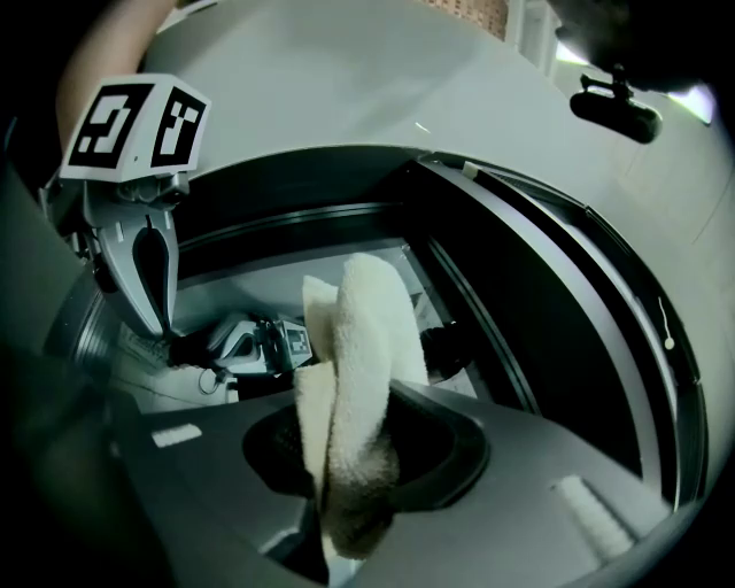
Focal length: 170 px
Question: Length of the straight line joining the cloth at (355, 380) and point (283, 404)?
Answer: Around 3.7 cm.

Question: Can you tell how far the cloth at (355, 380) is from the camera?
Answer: Around 8.4 cm.

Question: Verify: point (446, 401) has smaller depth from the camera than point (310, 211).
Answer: Yes.

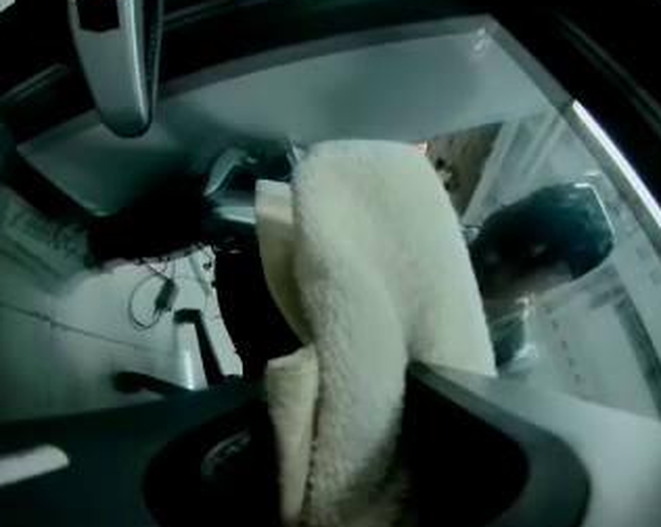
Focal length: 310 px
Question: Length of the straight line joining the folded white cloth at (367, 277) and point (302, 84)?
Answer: Around 43.2 cm.

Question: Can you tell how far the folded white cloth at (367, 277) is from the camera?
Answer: Around 9.7 cm.

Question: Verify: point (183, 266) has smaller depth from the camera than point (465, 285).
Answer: No.

